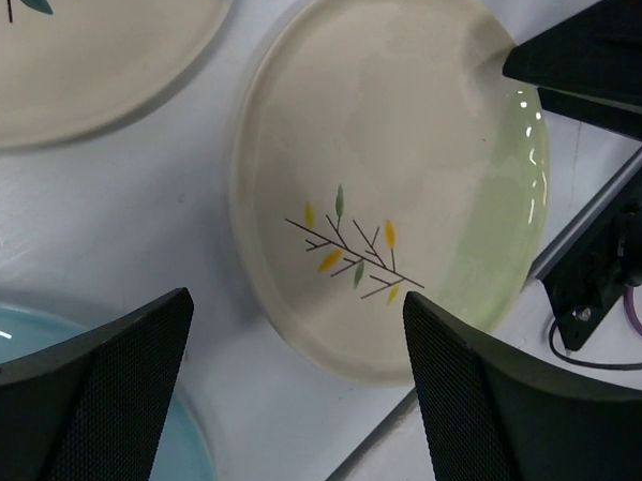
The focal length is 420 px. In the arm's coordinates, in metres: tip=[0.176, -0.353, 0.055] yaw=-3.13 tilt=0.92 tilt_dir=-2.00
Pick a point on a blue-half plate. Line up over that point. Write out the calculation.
Blue-half plate: at (6, 332)
Spot straight below the gripper: (252, 279)
Error right in the picture: about -0.089 m
Error up in the picture: about -0.012 m
Picture right, in the arm's axes = (cos(yaw), sin(yaw)) = (cos(-3.13), sin(-3.13)) = (-1.000, -0.012)
Picture up, in the arm's axes = (-sin(yaw), cos(yaw)) = (0.012, -1.000)
Move = error right * picture right + error up * picture up = -0.089 * (-1.000, -0.012) + (-0.012) * (0.012, -1.000) = (0.089, 0.013) m
Target = tip + move = (0.176, -0.353) + (0.089, 0.013) = (0.265, -0.340) m
Distance to move = sqrt(0.089^2 + 0.013^2) = 0.090 m
Already lined up (within 0.02 m)? 0.090 >= 0.02, so no
